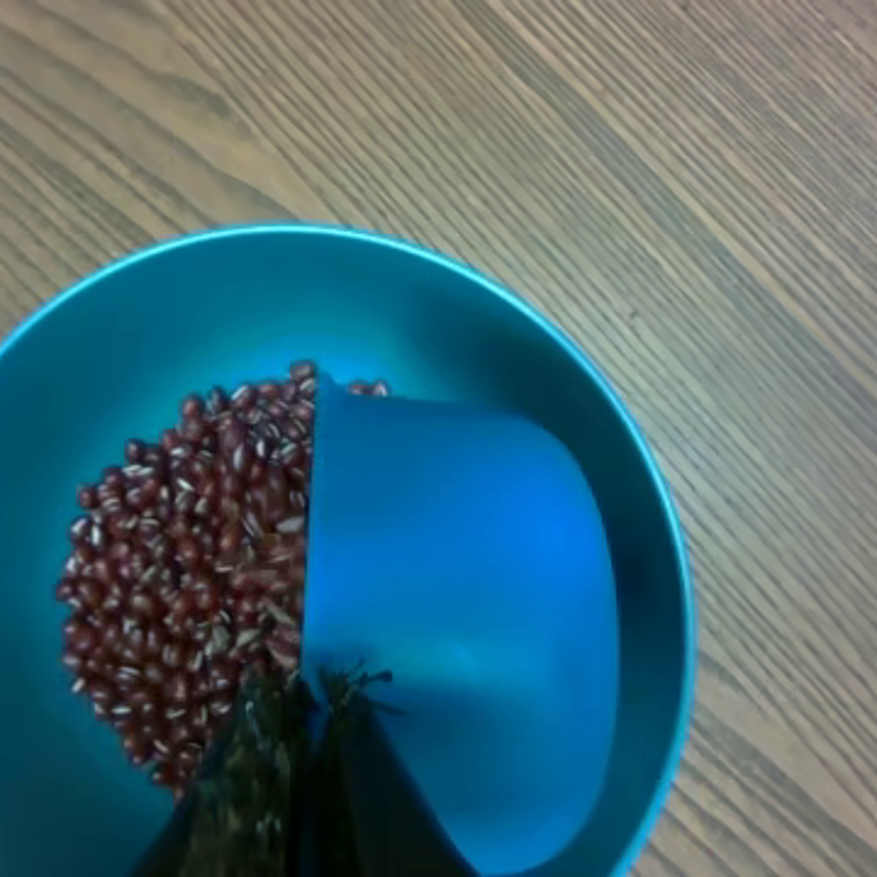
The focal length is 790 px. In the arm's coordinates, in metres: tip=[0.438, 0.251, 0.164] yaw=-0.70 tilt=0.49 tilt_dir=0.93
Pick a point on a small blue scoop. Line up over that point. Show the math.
Small blue scoop: pixel (461, 585)
Going straight down, the gripper lands at: (341, 569)
Error right in the picture ~ 0.019 m
Error up in the picture ~ 0.015 m (measured in the arm's xy plane; from this camera angle, the point appears below the landing spot)
Picture right, in the arm's axes = (cos(yaw), sin(yaw)) = (cos(-0.70), sin(-0.70)) = (0.765, -0.644)
Picture up, in the arm's axes = (-sin(yaw), cos(yaw)) = (0.644, 0.765)
Move = error right * picture right + error up * picture up = 0.019 * (0.765, -0.644) + 0.015 * (0.644, 0.765) = (0.024, -0.001) m
Target = tip + move = (0.438, 0.251) + (0.024, -0.001) = (0.462, 0.250) m
Length of the move = sqrt(0.024**2 + (-0.001)**2) = 0.024 m
Already lined up (within 0.02 m)? 0.024 >= 0.02, so no
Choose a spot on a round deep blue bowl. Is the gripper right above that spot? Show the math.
Round deep blue bowl: pixel (227, 303)
Going straight down, the gripper lands at: (341, 569)
Error right in the picture ~ -0.027 m
Error up in the picture ~ 0.074 m
Picture right, in the arm's axes = (cos(yaw), sin(yaw)) = (cos(-0.70), sin(-0.70)) = (0.765, -0.644)
Picture up, in the arm's axes = (-sin(yaw), cos(yaw)) = (0.644, 0.765)
Move = error right * picture right + error up * picture up = -0.027 * (0.765, -0.644) + 0.074 * (0.644, 0.765) = (0.027, 0.074) m
Target = tip + move = (0.438, 0.251) + (0.027, 0.074) = (0.465, 0.325) m
Length of the move = sqrt(0.027**2 + 0.074**2) = 0.079 m
Lined up (within 0.02 m)? 0.079 >= 0.02, so no
